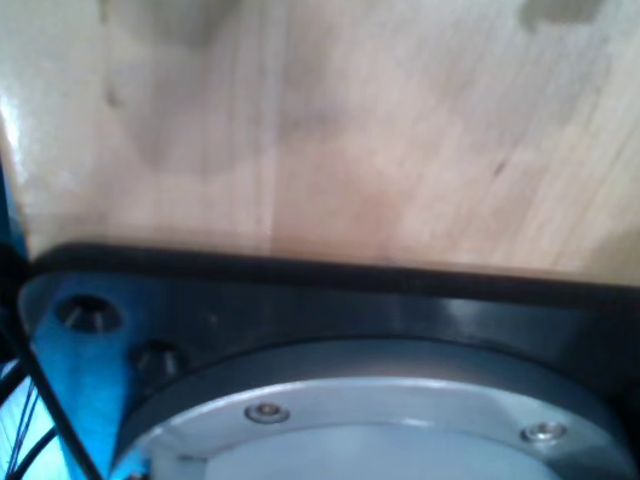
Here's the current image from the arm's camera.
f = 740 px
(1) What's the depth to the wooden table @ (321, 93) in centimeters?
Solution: 10.4 centimetres
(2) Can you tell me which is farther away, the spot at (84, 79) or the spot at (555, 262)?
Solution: the spot at (555, 262)
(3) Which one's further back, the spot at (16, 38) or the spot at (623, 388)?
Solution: the spot at (623, 388)
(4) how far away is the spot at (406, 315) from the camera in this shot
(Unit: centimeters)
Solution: 13.4 centimetres
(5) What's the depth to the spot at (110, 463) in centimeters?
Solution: 15.8 centimetres
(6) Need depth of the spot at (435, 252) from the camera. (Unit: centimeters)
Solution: 12.9 centimetres
